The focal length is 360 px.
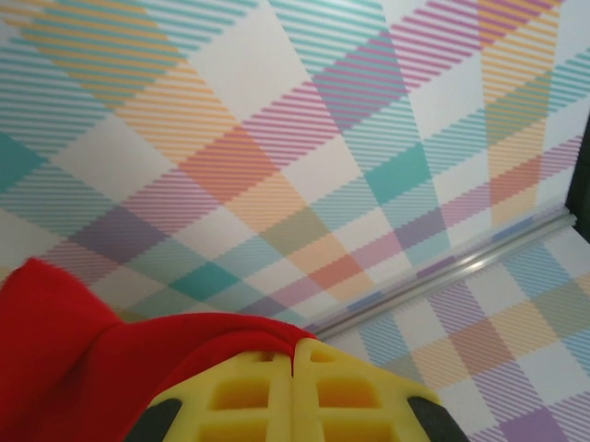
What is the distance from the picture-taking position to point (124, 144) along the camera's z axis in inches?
14.44

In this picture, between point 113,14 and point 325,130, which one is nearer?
point 113,14

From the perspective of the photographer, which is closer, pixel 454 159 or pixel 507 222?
pixel 454 159

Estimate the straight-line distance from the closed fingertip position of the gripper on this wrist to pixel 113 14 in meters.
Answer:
0.305

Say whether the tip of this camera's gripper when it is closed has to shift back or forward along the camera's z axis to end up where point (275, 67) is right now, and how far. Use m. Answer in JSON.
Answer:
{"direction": "forward", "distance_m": 0.256}

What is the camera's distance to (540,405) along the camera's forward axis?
0.641m

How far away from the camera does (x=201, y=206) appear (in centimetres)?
46.4

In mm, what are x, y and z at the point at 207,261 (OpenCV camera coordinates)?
(-126, 61, 557)

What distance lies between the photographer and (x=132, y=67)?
313mm

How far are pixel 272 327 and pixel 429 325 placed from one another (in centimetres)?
79.5

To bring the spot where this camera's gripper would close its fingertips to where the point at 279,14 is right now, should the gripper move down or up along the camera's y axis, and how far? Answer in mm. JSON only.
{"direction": "up", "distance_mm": 216}

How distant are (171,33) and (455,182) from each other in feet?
1.524

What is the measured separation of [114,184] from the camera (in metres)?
0.402

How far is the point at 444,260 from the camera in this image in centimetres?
78.2

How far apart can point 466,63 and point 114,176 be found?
0.411m

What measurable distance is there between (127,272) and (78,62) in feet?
1.022

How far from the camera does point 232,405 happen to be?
0.236 feet

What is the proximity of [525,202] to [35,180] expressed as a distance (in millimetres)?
777

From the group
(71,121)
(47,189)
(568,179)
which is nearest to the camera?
(71,121)

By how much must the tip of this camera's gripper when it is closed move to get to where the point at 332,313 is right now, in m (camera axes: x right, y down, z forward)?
(0.098, 0.177, 0.748)

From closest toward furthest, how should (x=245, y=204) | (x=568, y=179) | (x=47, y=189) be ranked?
1. (x=47, y=189)
2. (x=245, y=204)
3. (x=568, y=179)

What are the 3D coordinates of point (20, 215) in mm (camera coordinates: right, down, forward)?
(-299, -7, 398)

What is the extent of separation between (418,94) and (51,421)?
434mm

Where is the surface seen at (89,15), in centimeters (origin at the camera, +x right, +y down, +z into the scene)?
(-15.4, -16.0, 27.6)

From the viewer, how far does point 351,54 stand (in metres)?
0.360

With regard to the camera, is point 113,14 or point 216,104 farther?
point 216,104

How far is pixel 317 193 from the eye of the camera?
50.5cm
